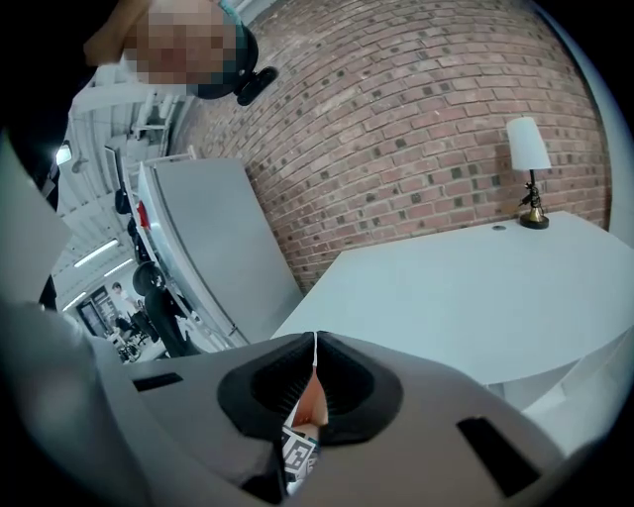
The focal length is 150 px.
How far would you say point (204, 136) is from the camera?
2.788ft

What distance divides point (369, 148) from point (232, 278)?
0.832 meters

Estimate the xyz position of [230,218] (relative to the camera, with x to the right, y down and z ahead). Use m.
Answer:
(-0.431, -0.180, 0.669)

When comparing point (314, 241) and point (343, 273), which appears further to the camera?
point (314, 241)

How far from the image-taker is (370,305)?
39.1 centimetres

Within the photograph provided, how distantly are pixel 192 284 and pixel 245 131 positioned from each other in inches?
35.61

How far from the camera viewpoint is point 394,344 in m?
0.262

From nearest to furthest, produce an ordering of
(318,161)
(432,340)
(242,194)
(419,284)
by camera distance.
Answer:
(432,340) < (419,284) < (318,161) < (242,194)

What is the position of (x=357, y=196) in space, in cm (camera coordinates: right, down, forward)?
(18.1, -26.7, 64.8)

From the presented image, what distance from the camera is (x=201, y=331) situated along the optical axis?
847mm

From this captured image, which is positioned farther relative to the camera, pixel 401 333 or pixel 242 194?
pixel 242 194

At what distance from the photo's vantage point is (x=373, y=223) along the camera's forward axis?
2.198 ft

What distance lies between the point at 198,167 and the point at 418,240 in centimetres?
106.1

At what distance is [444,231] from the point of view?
53.6cm

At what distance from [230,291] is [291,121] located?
0.873 m

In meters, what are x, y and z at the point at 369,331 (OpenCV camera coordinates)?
(0.120, 0.179, 0.318)

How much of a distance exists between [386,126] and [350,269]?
60.9 centimetres

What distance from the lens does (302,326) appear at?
40.7 cm

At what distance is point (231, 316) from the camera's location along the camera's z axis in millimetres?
596

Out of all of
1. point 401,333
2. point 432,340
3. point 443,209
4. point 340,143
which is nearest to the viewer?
point 432,340

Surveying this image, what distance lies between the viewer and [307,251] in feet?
3.011

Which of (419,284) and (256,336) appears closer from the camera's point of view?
(419,284)

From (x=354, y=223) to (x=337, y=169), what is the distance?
26.5 centimetres
